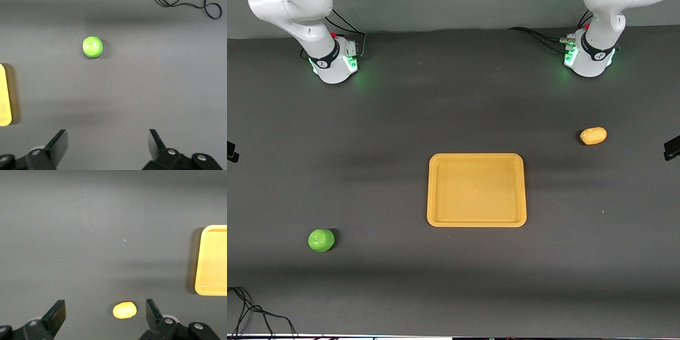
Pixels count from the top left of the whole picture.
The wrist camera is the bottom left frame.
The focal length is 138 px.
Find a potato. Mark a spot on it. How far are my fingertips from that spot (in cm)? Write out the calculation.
Where the fingertips would meet: pixel (106, 308), depth ≈ 16.4 cm
Potato: pixel (125, 310), depth ≈ 51.7 cm
Forward = object depth − fingertip depth = 51.7 − 16.4 = 35.3 cm
Right of the fingertips ≈ 5.1 cm
Down from the fingertips ≈ 14.0 cm
Distance = √(forward² + right² + down²) = √(35.3² + 5.1² + 14.0²) = 38.3 cm
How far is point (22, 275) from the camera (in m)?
0.546
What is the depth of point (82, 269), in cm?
53.5
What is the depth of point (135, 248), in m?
0.516
